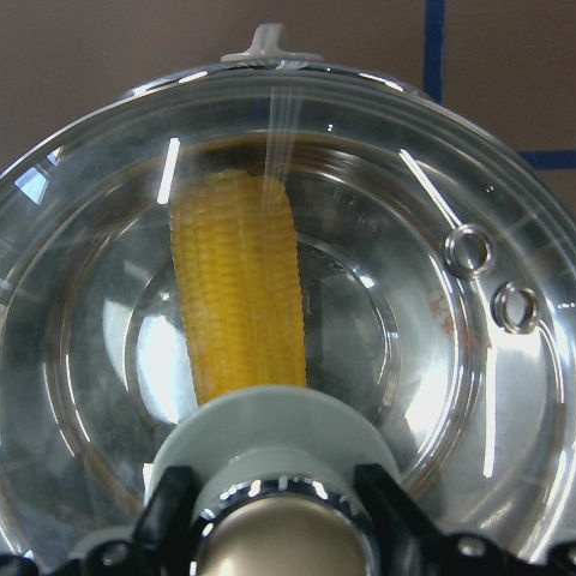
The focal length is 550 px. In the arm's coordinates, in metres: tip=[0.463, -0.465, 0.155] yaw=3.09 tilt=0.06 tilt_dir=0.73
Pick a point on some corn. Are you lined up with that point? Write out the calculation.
Corn: pixel (234, 246)
Going straight down, the gripper lands at: (264, 353)
Offset right in the image ≈ -0.012 m
Offset up in the image ≈ 0.067 m
Image right, in the arm's axes = (cos(yaw), sin(yaw)) = (cos(3.09), sin(3.09)) = (-0.999, 0.052)
Image up, in the arm's axes = (-sin(yaw), cos(yaw)) = (-0.052, -0.999)
Move = offset right × image right + offset up × image up = -0.012 × (-0.999, 0.052) + 0.067 × (-0.052, -0.999) = (0.009, -0.068) m
Goal = tip + move = (0.463, -0.465) + (0.009, -0.068) = (0.472, -0.533) m
Length of the move = √(0.009² + (-0.068)²) = 0.069 m
Lined up (within 0.02 m)? 0.069 ≥ 0.02, so no
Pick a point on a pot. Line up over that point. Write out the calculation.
Pot: pixel (456, 291)
Going straight down, the gripper lands at: (264, 353)
Offset right in the image ≈ 0.076 m
Offset up in the image ≈ 0.048 m
Image right, in the arm's axes = (cos(yaw), sin(yaw)) = (cos(3.09), sin(3.09)) = (-0.999, 0.052)
Image up, in the arm's axes = (-sin(yaw), cos(yaw)) = (-0.052, -0.999)
Move = offset right × image right + offset up × image up = 0.076 × (-0.999, 0.052) + 0.048 × (-0.052, -0.999) = (-0.078, -0.044) m
Goal = tip + move = (0.463, -0.465) + (-0.078, -0.044) = (0.385, -0.509) m
Length of the move = √((-0.078)² + (-0.044)²) = 0.090 m
Lined up already (within 0.02 m)? 0.090 ≥ 0.02, so no
